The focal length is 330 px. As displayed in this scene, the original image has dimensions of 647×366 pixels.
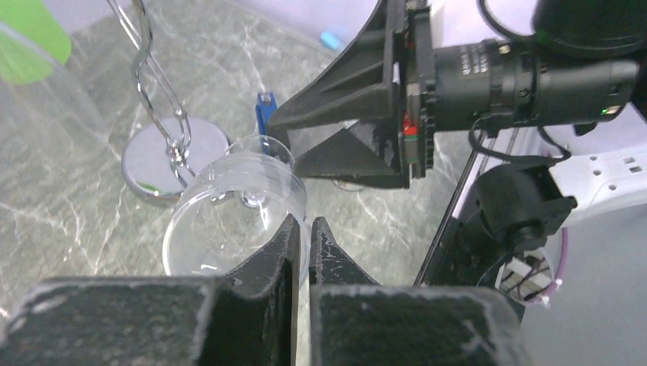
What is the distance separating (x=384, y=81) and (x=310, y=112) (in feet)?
0.158

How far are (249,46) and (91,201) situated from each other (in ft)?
1.257

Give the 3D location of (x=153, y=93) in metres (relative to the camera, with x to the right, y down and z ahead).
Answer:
(-0.272, -0.148, 0.527)

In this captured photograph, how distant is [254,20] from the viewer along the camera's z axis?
667 mm

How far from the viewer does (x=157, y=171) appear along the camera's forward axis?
0.428 m

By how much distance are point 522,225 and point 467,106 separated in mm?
184

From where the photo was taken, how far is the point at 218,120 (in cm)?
51.3

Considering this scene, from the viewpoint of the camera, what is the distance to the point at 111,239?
39.3 centimetres

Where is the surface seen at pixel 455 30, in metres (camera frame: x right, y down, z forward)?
(0.221, -0.259, 0.545)

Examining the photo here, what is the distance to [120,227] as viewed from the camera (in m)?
0.402

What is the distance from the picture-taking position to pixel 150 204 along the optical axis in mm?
422

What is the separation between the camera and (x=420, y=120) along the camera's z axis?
0.190 meters

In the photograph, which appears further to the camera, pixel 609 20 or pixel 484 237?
pixel 484 237

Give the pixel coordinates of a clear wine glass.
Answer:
(229, 202)

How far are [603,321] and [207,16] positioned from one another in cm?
81.5

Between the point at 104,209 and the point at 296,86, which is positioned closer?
the point at 104,209

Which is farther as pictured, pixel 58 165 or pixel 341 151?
pixel 58 165

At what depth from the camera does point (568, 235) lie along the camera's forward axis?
0.472 metres
